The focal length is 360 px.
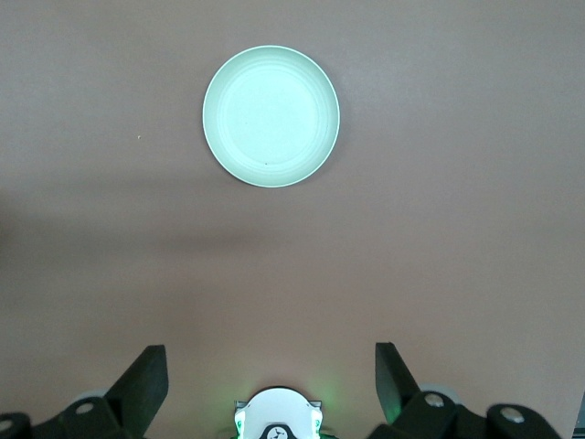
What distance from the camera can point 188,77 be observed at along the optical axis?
58.2 centimetres

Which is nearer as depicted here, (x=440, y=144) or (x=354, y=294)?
(x=440, y=144)

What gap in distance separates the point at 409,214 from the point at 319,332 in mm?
293

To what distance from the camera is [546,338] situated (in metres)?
0.728

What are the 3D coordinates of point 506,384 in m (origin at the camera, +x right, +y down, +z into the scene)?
(0.458, 0.353, 0.756)

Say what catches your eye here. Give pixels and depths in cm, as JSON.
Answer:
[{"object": "green plate", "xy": [271, 116], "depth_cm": 60.0}]

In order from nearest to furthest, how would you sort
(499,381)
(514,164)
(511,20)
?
1. (511,20)
2. (514,164)
3. (499,381)

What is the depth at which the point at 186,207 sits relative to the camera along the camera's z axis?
639mm

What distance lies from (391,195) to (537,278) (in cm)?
34.7

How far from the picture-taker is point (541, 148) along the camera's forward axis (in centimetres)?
62.3

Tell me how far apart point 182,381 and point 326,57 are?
69.0 centimetres

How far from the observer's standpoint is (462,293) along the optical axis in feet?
2.285

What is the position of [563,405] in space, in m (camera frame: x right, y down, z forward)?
(0.591, 0.406, 0.773)

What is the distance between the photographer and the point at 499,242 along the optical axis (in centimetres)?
67.0

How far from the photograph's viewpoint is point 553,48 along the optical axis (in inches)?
22.81

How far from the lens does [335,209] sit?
647 millimetres

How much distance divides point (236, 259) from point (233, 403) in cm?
33.3

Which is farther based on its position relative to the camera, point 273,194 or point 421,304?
point 421,304
